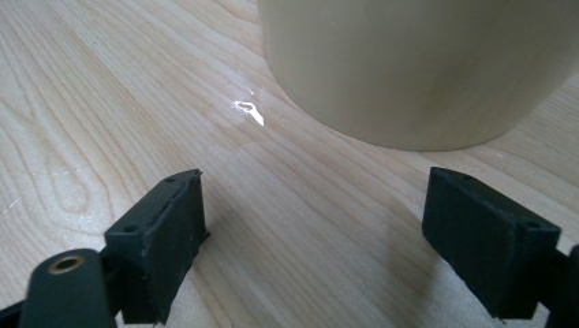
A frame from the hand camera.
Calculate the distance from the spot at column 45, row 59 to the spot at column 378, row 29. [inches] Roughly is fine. 6 inches.
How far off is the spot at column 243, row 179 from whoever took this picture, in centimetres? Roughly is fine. 11 centimetres.
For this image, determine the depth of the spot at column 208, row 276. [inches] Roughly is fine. 4 inches.
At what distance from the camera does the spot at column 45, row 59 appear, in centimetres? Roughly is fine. 14 centimetres.
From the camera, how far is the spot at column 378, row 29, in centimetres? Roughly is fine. 8 centimetres.
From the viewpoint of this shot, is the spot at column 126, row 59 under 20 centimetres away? Yes.
